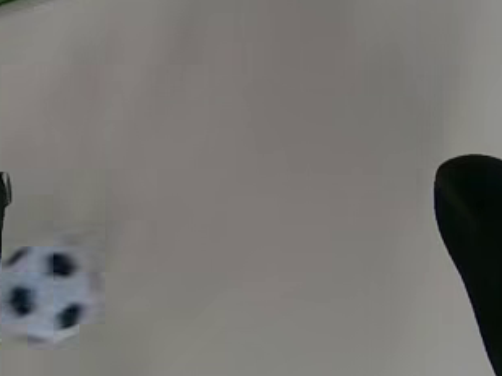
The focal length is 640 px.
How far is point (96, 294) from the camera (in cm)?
15.4
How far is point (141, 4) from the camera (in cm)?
19.4
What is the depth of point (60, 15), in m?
0.191
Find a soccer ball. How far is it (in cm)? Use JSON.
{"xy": [44, 295], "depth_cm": 14.2}
